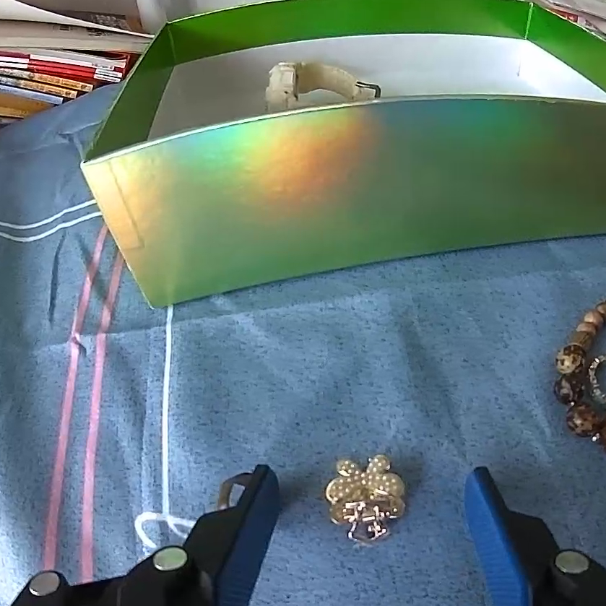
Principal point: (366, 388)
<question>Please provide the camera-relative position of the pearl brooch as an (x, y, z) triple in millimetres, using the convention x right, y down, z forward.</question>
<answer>(-1, 39, 116)</answer>
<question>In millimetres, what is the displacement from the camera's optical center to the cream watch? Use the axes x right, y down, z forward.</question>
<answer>(-34, -181, 245)</answer>
